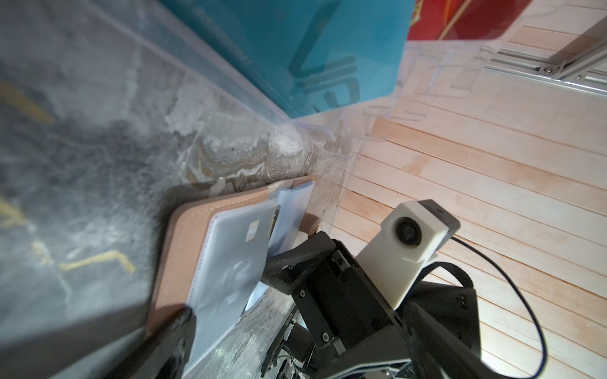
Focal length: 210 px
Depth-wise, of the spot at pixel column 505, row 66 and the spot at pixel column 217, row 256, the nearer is the spot at pixel column 217, row 256.
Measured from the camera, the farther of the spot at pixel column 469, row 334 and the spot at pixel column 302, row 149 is the spot at pixel column 469, row 334.
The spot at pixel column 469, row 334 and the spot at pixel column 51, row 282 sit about 28 cm from each other.
